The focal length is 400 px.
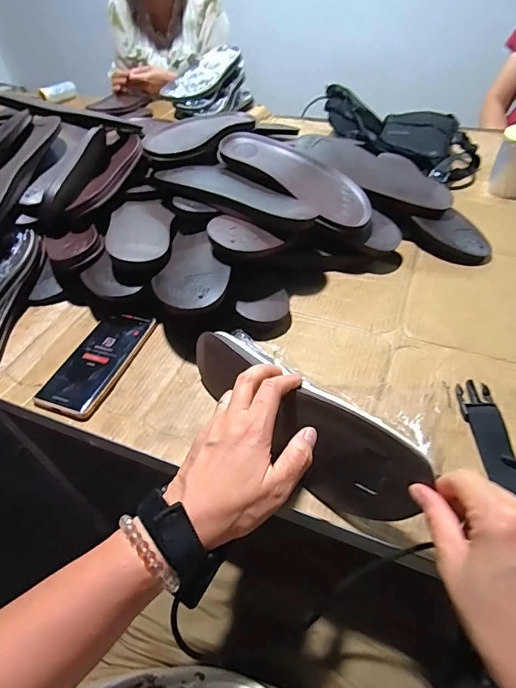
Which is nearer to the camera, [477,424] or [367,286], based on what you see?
[477,424]

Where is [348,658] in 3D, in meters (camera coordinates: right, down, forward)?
(0.089, 0.311, 0.399)

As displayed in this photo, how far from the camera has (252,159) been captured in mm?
642

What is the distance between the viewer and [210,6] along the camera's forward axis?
3.849ft

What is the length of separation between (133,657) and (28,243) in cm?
53.9

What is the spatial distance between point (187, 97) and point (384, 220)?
610 millimetres

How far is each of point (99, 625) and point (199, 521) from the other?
0.283 feet

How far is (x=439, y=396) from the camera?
0.452m

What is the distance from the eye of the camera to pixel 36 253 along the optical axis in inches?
23.57

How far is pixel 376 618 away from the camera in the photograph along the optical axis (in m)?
0.450

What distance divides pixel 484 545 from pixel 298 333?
13.10 inches

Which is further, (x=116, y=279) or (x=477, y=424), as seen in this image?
(x=116, y=279)

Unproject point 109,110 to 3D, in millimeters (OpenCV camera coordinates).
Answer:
(-399, -626, 1084)

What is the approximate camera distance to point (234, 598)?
0.423 meters

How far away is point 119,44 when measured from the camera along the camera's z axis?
126.9 cm

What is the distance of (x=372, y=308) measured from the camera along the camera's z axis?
554mm

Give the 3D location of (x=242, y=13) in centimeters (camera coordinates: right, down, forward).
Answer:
(-6.7, -142.6, 174.5)

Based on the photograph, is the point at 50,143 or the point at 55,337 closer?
the point at 55,337

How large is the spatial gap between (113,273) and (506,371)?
0.506 metres

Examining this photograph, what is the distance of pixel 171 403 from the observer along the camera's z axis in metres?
0.468

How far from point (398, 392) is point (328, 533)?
0.583ft

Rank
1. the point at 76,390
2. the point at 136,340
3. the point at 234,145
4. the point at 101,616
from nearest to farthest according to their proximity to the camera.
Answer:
the point at 101,616, the point at 76,390, the point at 136,340, the point at 234,145

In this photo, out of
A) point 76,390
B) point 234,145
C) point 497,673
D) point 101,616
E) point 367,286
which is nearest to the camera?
point 497,673
